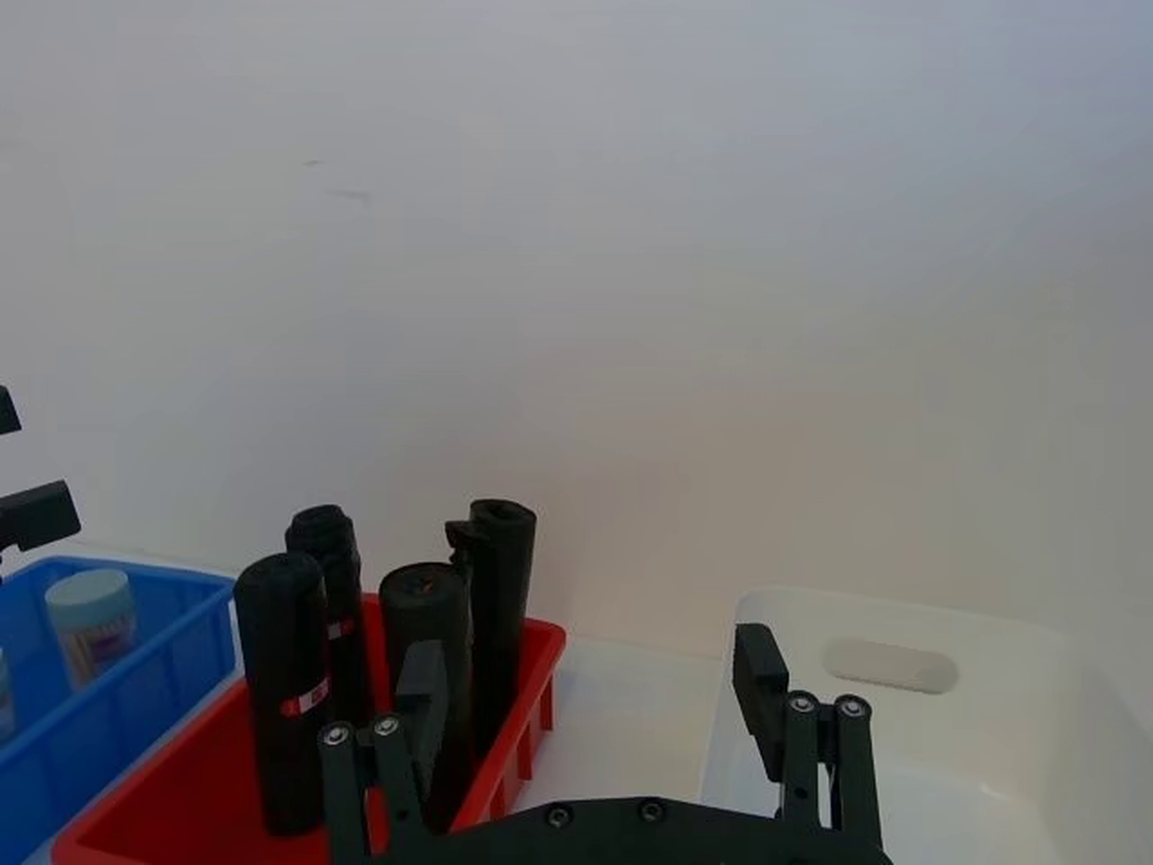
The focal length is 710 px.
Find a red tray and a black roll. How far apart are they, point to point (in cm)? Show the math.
Red tray: at (186, 810), depth ≈ 38.0 cm
Black roll: at (278, 593), depth ≈ 35.5 cm
Offset across the image ≈ 13.8 cm
Depth offset = 38.0 - 35.5 = 2.5 cm
Total distance = √(offset across the image² + depth offset²) = √(13.8² + 2.5²) = 14.0 cm
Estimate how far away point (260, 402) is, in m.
0.623
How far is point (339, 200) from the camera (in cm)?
54.0
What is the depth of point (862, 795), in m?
0.124
